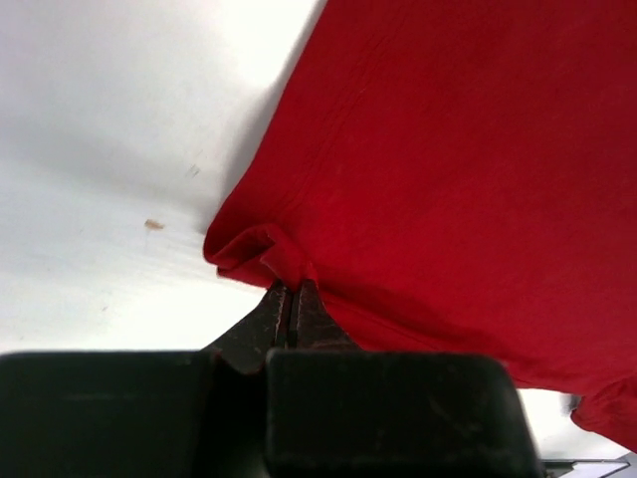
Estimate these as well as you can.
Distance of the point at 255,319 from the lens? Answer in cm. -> 10.0 centimetres
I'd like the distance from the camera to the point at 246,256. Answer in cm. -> 16.6 centimetres
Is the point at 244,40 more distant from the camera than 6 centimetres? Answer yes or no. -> yes
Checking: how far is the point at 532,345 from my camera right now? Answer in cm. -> 29.1 centimetres
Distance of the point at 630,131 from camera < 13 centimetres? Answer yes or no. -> no
